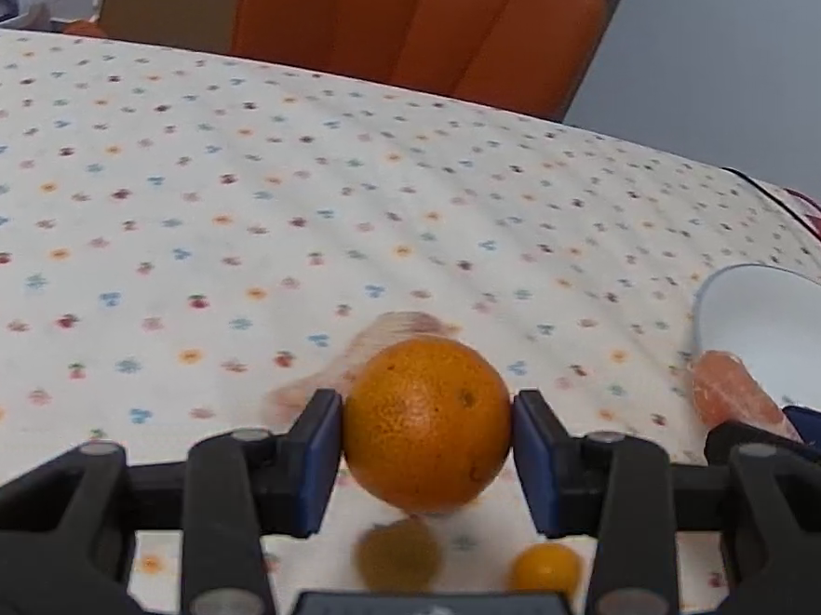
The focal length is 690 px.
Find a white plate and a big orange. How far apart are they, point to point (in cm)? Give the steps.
White plate: at (809, 344), depth ~ 37.6 cm
Big orange: at (426, 424), depth ~ 14.1 cm
Difference in the image plane ~ 23.5 cm
Depth difference = 37.6 - 14.1 = 23.5 cm
Straight-line distance = sqrt(difference in the image plane**2 + depth difference**2) = sqrt(23.5**2 + 23.5**2) = 33.2 cm
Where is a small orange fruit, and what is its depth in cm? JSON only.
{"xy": [545, 567], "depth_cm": 21.2}
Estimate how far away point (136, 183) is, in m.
0.32
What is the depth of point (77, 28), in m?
1.54
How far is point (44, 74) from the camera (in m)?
0.37
